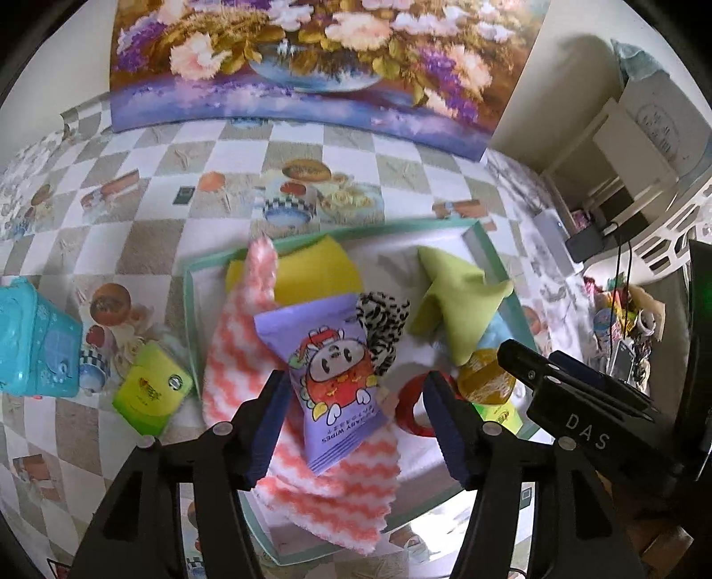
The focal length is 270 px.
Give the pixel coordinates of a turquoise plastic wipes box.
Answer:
[36,343]

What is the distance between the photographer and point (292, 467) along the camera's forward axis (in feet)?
0.462

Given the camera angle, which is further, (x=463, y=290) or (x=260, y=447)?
(x=463, y=290)

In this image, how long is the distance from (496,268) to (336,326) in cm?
20.9

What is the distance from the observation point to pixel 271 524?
0.490ft

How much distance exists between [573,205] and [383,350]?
78.1cm

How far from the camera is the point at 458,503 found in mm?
189

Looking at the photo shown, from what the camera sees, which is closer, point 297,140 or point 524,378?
point 524,378

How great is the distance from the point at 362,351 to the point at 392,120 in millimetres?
330

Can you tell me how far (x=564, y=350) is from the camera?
0.287m

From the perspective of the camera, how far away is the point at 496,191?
1.149 ft

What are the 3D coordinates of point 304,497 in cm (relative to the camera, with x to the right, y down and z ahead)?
(-3.3, 12.3, 14.3)

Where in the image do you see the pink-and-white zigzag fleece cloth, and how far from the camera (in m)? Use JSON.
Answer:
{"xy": [321, 481], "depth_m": 0.145}

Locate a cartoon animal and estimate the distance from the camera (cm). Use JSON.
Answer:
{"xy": [332, 383], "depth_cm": 13.1}

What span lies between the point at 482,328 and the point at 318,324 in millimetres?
134

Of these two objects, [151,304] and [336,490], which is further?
[151,304]

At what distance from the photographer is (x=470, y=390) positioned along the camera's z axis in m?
0.196

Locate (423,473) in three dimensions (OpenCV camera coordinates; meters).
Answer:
(0.058, 0.140, 0.192)

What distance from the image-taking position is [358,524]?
127 mm

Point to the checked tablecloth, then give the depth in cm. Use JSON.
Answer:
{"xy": [147, 241], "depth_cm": 19.8}

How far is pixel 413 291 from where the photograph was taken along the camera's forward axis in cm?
24.7
